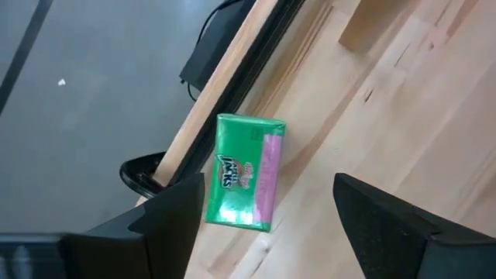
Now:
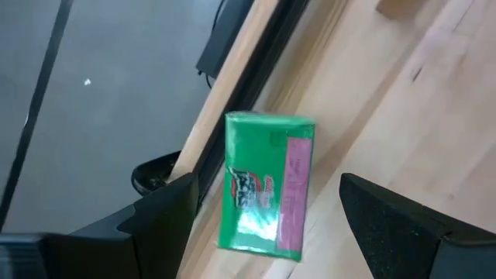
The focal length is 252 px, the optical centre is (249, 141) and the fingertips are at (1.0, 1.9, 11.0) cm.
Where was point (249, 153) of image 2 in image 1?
[234, 144]
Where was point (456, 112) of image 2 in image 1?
[396, 129]
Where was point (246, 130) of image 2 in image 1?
[232, 126]
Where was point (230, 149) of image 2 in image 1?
[219, 140]
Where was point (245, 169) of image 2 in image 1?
[230, 157]
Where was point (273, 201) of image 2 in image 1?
[251, 183]
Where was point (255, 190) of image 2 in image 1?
[237, 173]
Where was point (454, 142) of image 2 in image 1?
[394, 153]
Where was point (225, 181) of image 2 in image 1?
[214, 166]
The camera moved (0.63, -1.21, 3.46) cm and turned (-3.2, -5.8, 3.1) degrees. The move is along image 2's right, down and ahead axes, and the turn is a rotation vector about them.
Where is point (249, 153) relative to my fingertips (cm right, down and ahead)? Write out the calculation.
Match in image 1: (234, 144)
Lens distortion: small
Corrected for the turn = (234, 144) rotated by (3.2, 5.8, -3.1) degrees = (259, 130)
Shift in y = 130 - 153 = -23 px
Pixels from centre = 130 - 141 = -11 px
Depth = (focal length * move down - pixels from centre * move ahead) / shift = (252 * (-1.21) - (-11) * 3.46) / (-23) = (-304.92 - (-38.06)) / (-23) = -266.86 / (-23) = 11.6 cm
Right of the camera = (x - centre x) * depth / focal length = (249 - 249) * 11.6 / 252 = 0.0 cm
Down from the camera = (y - centre y) * depth / focal length = (153 - 141) * 11.6 / 252 = 0.6 cm
From the fingertips = (right, down, depth) - fingertips = (0.0, 0.6, 11.6) - (1.0, 1.9, 11.0) = (-1.0, -1.3, 0.6) cm
Between the fingers? maybe
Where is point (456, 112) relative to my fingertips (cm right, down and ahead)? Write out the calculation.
Match in image 1: (396, 129)
Lens distortion: small
Corrected for the turn = (396, 129) rotated by (3.2, 5.8, -3.1) degrees = (432, 104)
Shift in x = 432 - 456 = -24 px
Pixels from centre = 432 - 249 = 183 px
Depth = (focal length * move right - pixels from centre * move ahead) / shift = (252 * 0.63 - 183 * 3.46) / (-24) = (158.76 - 633.18) / (-24) = -474.42 / (-24) = 19.8 cm
Right of the camera ≈ 16.5 cm
Down from the camera ≈ -2.3 cm
From the fingertips = (right, down, depth) - fingertips = (16.5, -2.3, 19.8) - (1.0, 1.9, 11.0) = (15.5, -4.2, 8.8) cm
Between the fingers? no
